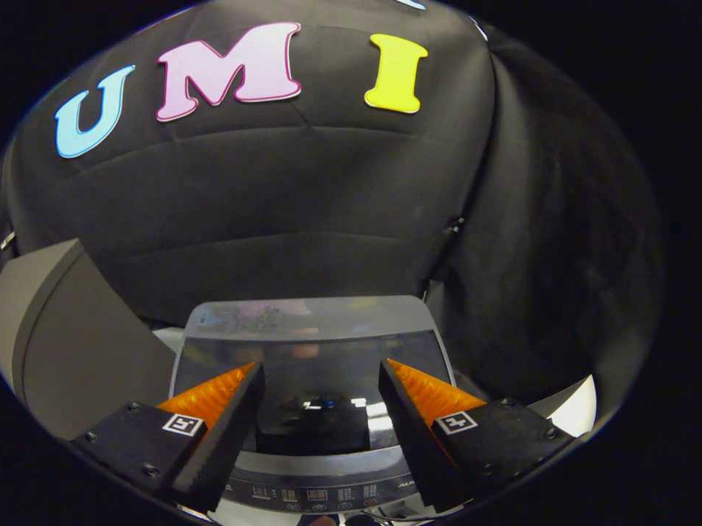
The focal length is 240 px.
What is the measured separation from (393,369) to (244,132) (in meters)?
0.613

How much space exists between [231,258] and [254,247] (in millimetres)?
86

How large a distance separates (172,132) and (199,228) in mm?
330

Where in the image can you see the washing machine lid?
(310, 351)

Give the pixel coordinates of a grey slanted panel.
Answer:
(61, 343)

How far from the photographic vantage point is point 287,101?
434 mm

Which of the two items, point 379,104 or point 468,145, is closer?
point 379,104

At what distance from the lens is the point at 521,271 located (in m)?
0.602

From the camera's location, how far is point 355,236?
0.734m

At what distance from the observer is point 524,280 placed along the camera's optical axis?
23.32 inches

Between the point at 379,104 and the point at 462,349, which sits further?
the point at 462,349

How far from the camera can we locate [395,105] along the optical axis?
50.0cm

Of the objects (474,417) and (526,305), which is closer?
(474,417)

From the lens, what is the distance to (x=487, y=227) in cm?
69.8

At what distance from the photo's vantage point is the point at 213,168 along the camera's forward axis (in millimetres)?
488

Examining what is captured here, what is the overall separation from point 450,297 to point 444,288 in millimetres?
51

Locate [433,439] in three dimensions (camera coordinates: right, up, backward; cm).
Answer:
(3.5, -7.6, -6.3)

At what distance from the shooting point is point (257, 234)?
2.098 ft

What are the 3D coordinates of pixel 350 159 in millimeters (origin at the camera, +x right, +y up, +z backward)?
(6, 313, -580)
